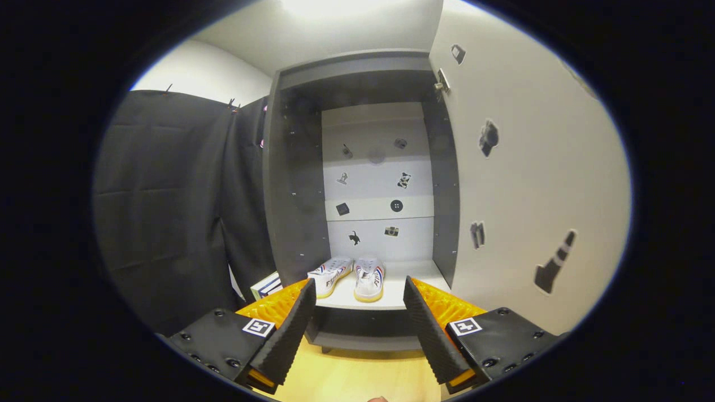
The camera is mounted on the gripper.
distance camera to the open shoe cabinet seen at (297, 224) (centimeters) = 41.2
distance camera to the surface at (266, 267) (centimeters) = 83.0
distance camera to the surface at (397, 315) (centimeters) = 50.1
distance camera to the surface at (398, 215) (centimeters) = 56.6
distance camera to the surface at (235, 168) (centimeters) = 82.8
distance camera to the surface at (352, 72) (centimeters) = 31.3
